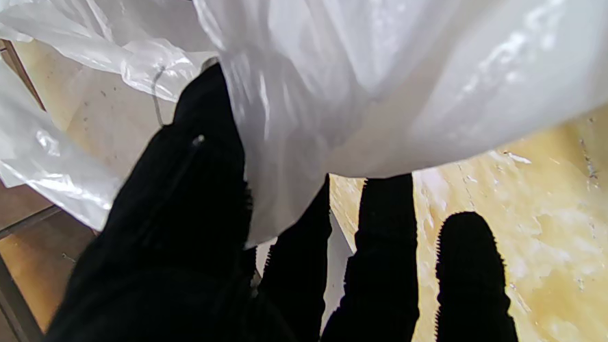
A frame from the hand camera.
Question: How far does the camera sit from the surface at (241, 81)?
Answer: 85 millimetres

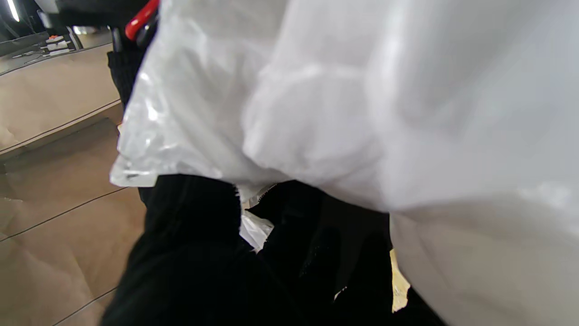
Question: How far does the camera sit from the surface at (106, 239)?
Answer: 538 millimetres

